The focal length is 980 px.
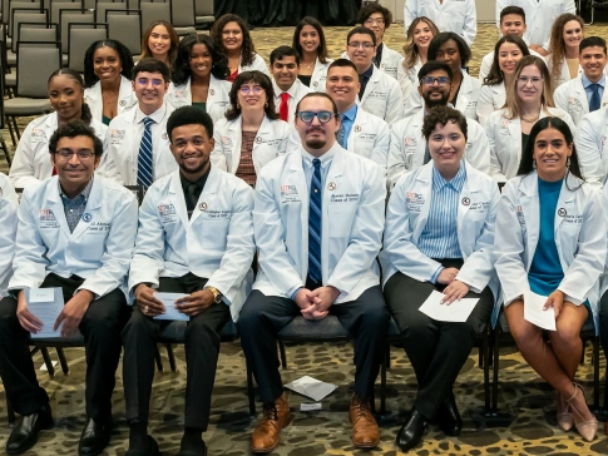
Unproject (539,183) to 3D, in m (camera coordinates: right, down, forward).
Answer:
(1.08, -0.20, 4.43)

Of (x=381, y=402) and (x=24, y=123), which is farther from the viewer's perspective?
(x=24, y=123)

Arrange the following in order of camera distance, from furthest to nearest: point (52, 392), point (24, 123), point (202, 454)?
point (24, 123)
point (52, 392)
point (202, 454)

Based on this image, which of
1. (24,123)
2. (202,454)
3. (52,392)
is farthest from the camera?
(24,123)

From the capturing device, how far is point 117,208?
4609mm

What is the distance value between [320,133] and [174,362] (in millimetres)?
1482

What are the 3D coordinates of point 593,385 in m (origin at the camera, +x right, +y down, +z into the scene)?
(1.41, 0.77, 4.72)

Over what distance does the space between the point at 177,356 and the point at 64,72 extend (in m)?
1.71

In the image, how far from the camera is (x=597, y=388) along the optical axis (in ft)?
14.6

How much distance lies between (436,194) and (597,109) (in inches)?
75.1

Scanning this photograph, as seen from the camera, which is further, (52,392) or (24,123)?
(24,123)

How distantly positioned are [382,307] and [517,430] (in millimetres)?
832

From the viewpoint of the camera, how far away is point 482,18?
17.4 metres

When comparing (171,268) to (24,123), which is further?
(24,123)

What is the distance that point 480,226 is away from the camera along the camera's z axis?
4.56 meters

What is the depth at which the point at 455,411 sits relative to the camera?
447cm

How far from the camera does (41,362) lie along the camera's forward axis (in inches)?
212

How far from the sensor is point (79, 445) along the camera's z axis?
175 inches

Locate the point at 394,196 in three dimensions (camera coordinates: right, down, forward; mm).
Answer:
(432, -153, 4686)

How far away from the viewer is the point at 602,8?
662 inches

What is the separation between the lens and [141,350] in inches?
169

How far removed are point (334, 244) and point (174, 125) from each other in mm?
916

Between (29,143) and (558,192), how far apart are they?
3.00 m
